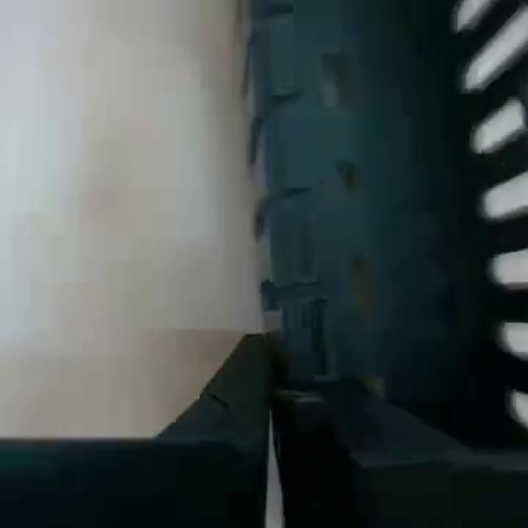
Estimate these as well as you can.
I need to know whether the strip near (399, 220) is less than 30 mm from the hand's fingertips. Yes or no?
no
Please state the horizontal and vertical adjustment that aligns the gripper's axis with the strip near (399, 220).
32 mm right, 25 mm up
